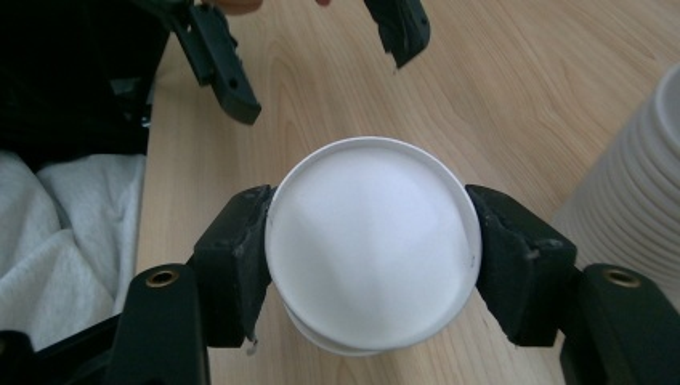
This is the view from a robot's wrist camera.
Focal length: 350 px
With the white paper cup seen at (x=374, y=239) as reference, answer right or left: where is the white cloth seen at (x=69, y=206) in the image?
left
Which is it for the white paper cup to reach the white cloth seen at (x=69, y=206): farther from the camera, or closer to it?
farther
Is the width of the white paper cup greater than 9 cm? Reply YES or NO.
NO
